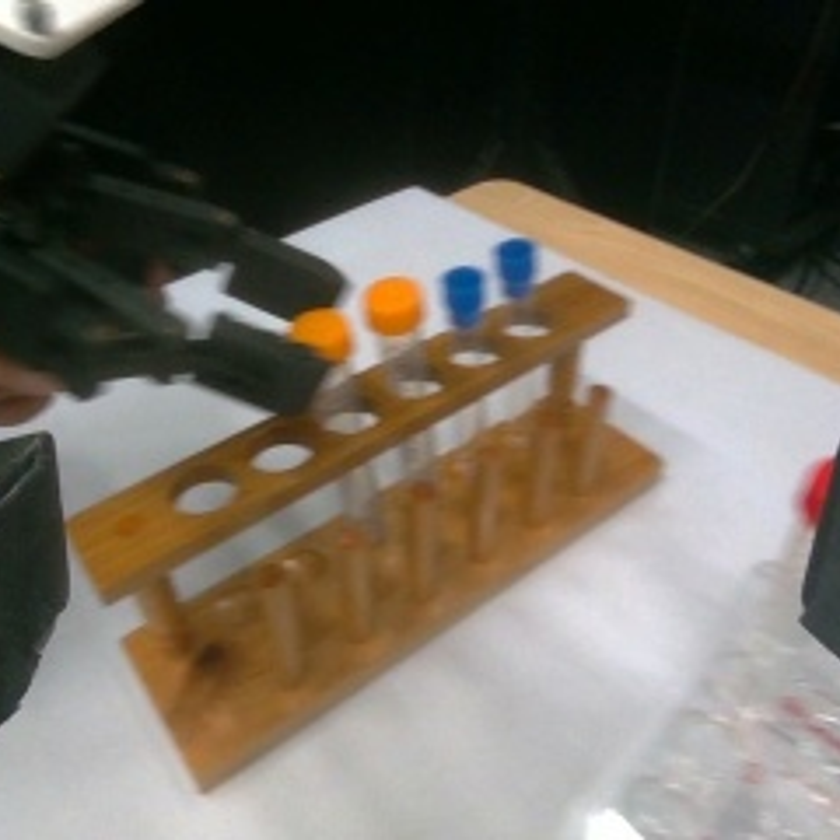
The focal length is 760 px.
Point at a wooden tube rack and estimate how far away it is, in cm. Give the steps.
Pixel: (239, 687)
Edges: (130, 657), (602, 421)
Apparent size = sqrt((602 - 130)**2 + (657 - 421)**2) = 528 px
True size ~ 20.6 cm
Depth = focal length * true size / apparent size = 760 * 20.6 / 528 = 29.7 cm
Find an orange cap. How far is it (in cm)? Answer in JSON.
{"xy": [397, 299], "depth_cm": 25.9}
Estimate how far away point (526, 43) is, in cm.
144.9
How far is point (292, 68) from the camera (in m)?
1.247
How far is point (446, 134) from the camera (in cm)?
155.4
